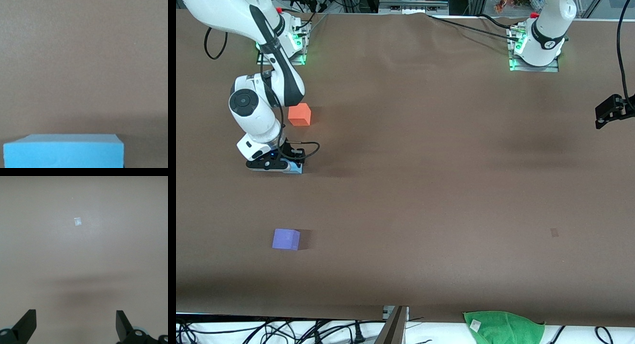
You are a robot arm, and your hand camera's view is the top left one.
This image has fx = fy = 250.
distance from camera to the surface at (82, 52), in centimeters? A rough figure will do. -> 19 cm
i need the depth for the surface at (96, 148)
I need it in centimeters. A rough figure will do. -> 12 cm
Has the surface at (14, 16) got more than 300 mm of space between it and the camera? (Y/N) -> N
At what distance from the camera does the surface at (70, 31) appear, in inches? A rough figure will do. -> 7 in
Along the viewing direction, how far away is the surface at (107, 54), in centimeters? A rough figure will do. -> 19 cm
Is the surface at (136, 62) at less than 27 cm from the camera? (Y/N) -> Y
